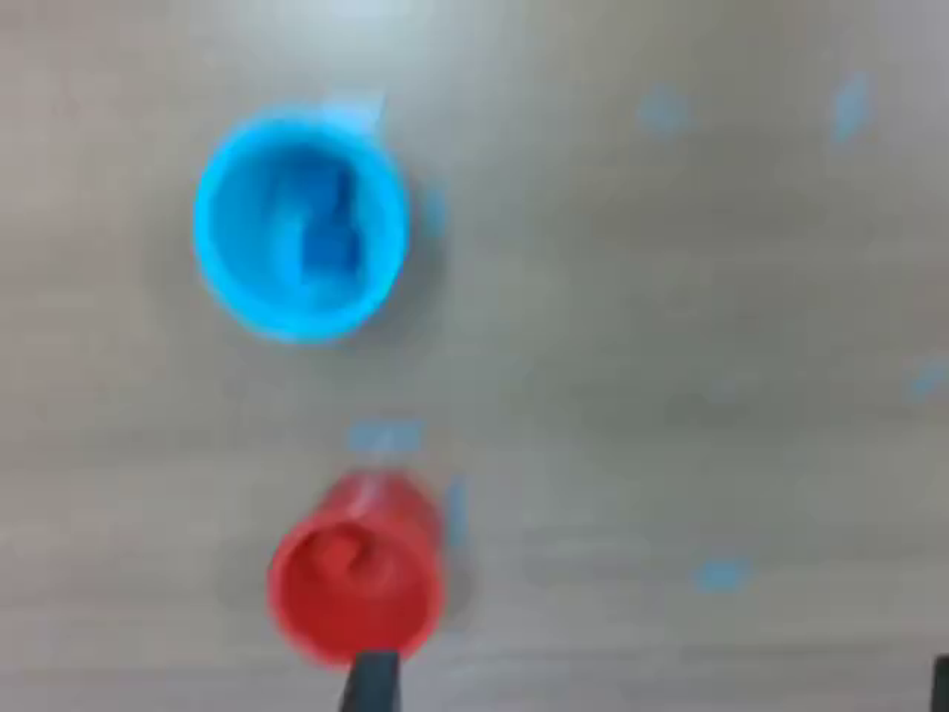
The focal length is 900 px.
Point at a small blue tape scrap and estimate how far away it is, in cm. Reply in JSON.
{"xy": [663, 107], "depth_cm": 46.0}
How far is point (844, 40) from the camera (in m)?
0.445
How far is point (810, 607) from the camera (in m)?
0.549
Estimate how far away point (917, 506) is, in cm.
52.5
